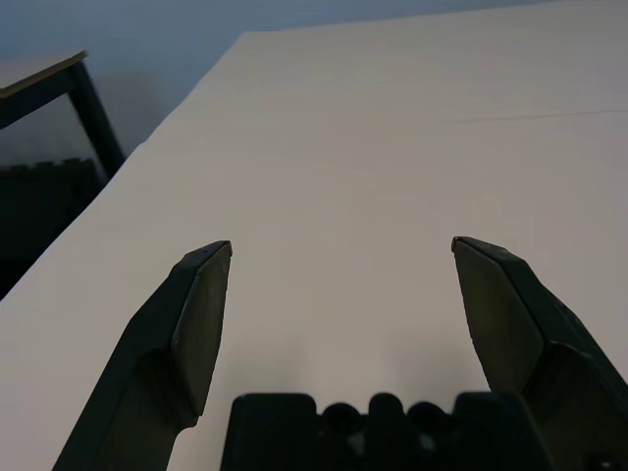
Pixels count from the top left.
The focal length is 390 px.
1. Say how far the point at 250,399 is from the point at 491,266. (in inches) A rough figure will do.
It's about 3 inches.
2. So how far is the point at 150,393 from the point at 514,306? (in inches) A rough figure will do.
About 3 inches, straight-line.
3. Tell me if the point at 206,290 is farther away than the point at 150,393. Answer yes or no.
yes
